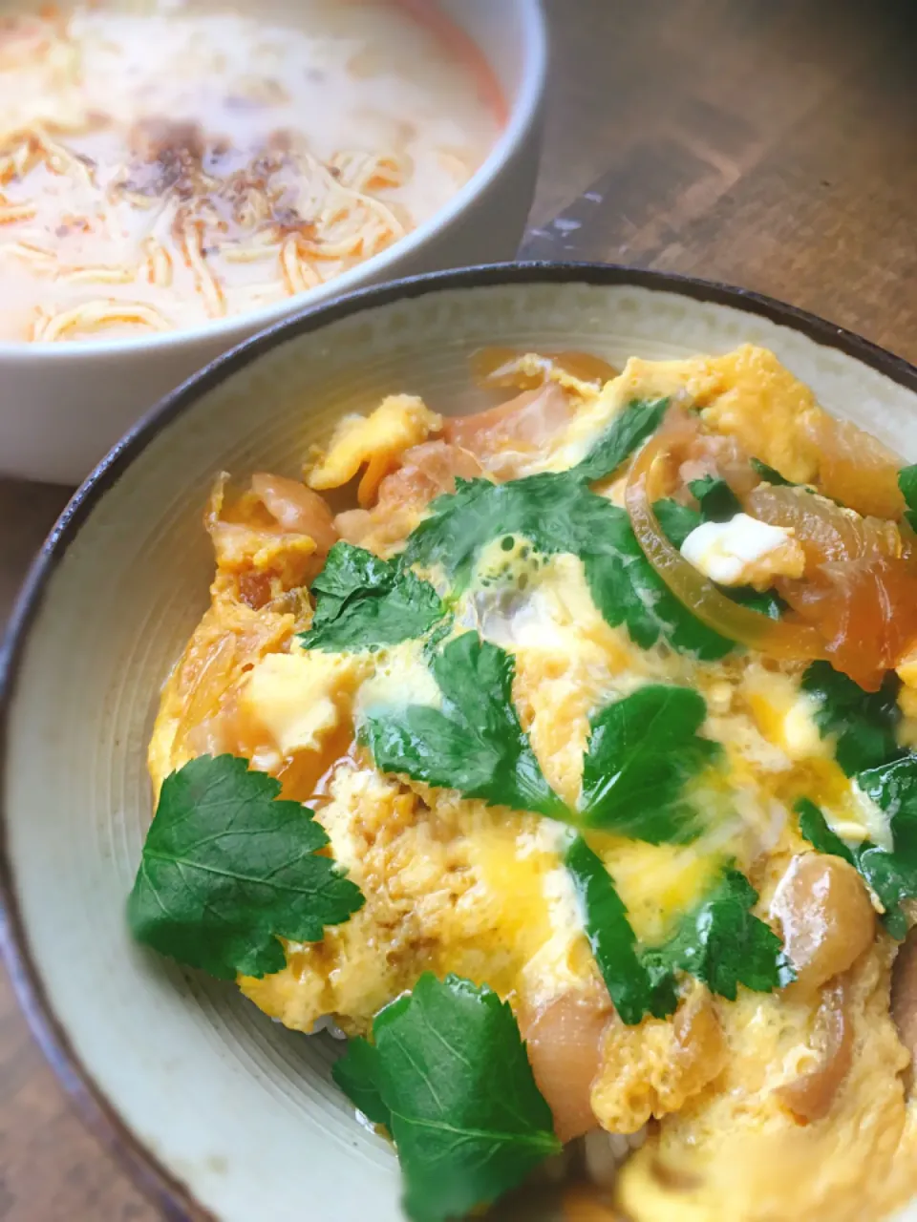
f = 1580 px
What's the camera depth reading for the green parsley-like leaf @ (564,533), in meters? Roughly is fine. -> ~0.29 metres.
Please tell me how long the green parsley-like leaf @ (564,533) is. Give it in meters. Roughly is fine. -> ~0.06 metres.
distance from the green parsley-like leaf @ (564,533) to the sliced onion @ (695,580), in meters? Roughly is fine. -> ~0.03 metres.
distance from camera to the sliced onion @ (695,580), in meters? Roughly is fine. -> ~0.28 metres.
